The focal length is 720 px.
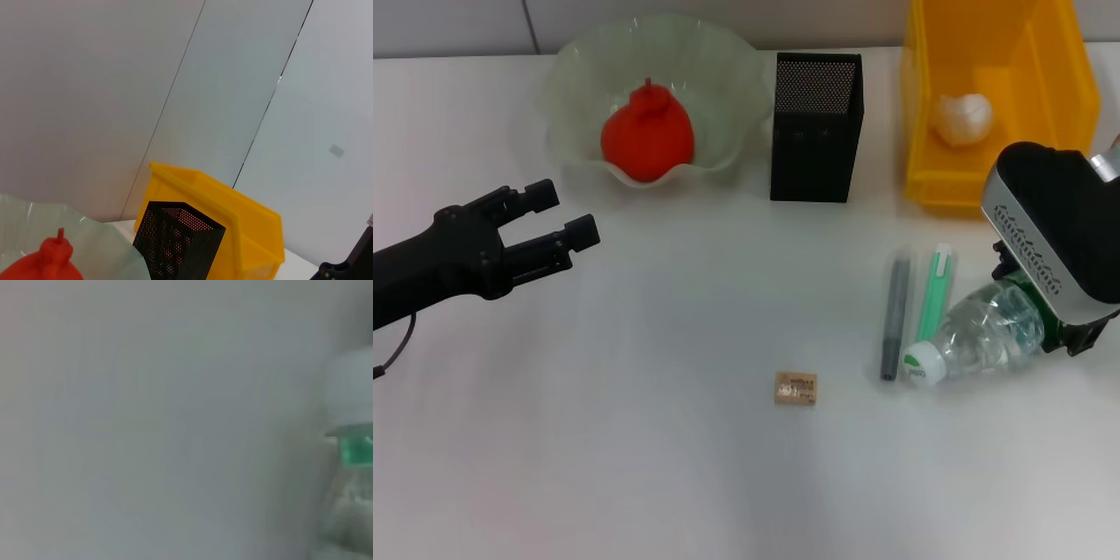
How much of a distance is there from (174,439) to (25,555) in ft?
0.16

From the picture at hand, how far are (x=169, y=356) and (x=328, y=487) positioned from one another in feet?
0.18

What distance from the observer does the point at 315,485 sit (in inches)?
7.60

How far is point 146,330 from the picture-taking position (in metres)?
0.19

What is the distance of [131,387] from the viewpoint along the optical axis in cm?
19.1

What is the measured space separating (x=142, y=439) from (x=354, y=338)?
0.209 feet

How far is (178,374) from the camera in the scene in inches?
7.56

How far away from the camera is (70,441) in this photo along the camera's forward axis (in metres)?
0.19

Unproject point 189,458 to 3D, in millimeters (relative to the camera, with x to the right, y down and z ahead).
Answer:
(1, 10, 192)

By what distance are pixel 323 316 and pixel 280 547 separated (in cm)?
6.4

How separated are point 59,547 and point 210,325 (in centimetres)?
7.0

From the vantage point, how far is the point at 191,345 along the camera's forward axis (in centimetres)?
19.3

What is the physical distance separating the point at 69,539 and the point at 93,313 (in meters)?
0.06

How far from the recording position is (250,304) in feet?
0.64

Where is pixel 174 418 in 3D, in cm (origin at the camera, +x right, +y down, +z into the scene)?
(-0.3, 0.0, 19.2)

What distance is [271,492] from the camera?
7.57 inches

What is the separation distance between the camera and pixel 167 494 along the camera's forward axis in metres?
0.19

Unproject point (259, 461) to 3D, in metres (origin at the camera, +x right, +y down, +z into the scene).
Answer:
(0.020, 0.011, 0.192)
